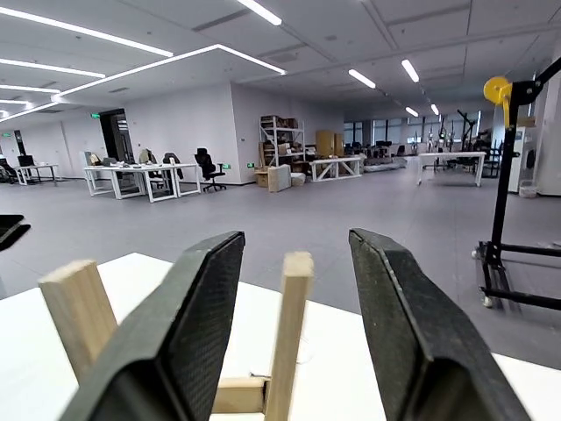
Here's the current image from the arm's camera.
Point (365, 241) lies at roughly 0.085 meters from the camera.
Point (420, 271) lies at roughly 0.068 meters from the camera.
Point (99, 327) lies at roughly 0.204 meters from the camera.
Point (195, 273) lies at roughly 0.067 meters from the camera.
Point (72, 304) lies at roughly 0.188 meters from the camera.
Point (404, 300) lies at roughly 0.063 meters from the camera.
